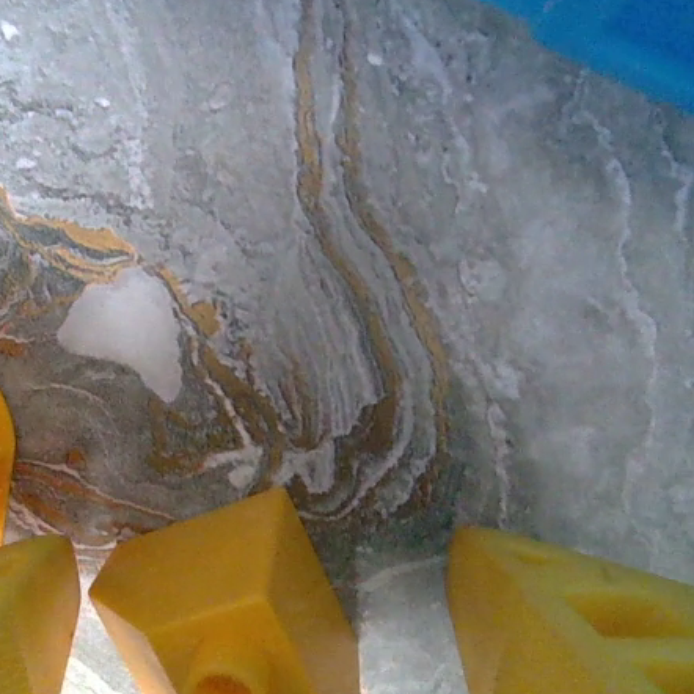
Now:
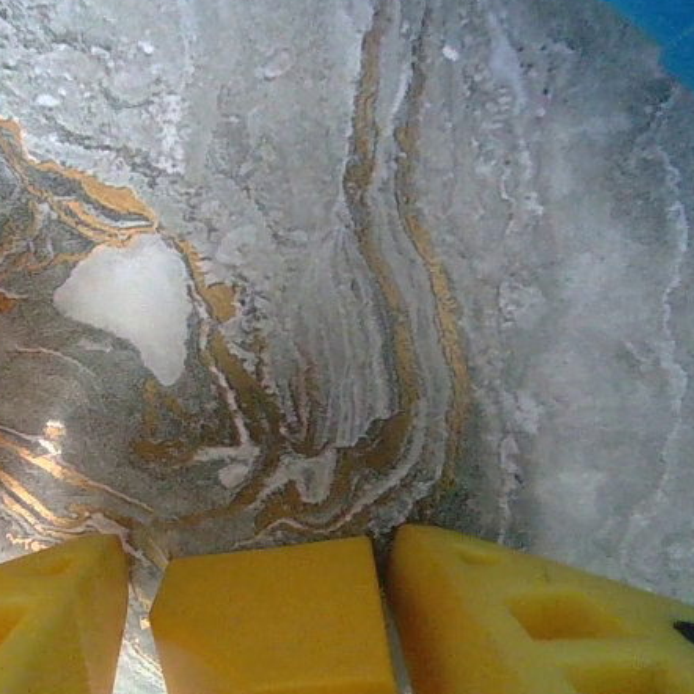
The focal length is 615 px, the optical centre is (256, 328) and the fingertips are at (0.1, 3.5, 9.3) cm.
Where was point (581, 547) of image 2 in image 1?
[583, 501]
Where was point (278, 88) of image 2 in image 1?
[225, 118]
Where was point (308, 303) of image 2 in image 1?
[284, 308]
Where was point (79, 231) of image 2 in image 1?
[70, 274]
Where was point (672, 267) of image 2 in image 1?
[621, 221]
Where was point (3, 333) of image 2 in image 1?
[19, 376]
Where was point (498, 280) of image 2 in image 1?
[456, 259]
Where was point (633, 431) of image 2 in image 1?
[612, 382]
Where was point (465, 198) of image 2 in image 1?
[412, 188]
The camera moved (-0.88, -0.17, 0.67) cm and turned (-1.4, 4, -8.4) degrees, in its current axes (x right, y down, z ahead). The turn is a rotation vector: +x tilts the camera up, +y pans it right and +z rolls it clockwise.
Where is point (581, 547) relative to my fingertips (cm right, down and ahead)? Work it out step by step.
In image 1: (583, 501)
Lens distortion: small
Without the rotation = (583, 501) rotated by (1.4, -4, 8.4) degrees = (502, 521)
Disparity in x = 502 - 581 = -79 px
Pixels from centre = 502 - 256 = 246 px
Depth = (focal length * move right - pixels from centre * move ahead) / disparity = (615 * (-0.88) - 246 * 0.67) / (-79) = (-541.2 - 164.82) / (-79) = -706.02 / (-79) = 8.9 cm
Right of the camera = (x - centre x) * depth / focal length = (581 - 256) * 8.9 / 615 = 4.7 cm
Down from the camera = (y - centre y) * depth / focal length = (547 - 328) * 8.9 / 615 = 3.2 cm
Offset = (right, down, depth) - fingertips = (4.7, 3.2, 8.9) - (0.1, 3.5, 9.3) = (4.6, -0.3, -0.4) cm
Between the fingers? maybe
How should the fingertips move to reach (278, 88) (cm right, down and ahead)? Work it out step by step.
In image 1: (225, 118)
Lens distortion: small
Without the rotation = (225, 118) rotated by (1.4, -4, 8.4) degrees = (214, 95)
Disparity in x = 214 - 278 = -64 px
Pixels from centre = 214 - 256 = -42 px
Depth = (focal length * move right - pixels from centre * move ahead) / disparity = (615 * (-0.88) - (-42) * 0.67) / (-64) = (-541.2 - (-28.14)) / (-64) = -513.06 / (-64) = 8.0 cm
Right of the camera = (x - centre x) * depth / focal length = (278 - 256) * 8.0 / 615 = 0.3 cm
Down from the camera = (y - centre y) * depth / focal length = (88 - 328) * 8.0 / 615 = -3.1 cm
Offset = (right, down, depth) - fingertips = (0.3, -3.1, 8.0) - (0.1, 3.5, 9.3) = (0.2, -6.6, -1.3) cm
Between the fingers? no
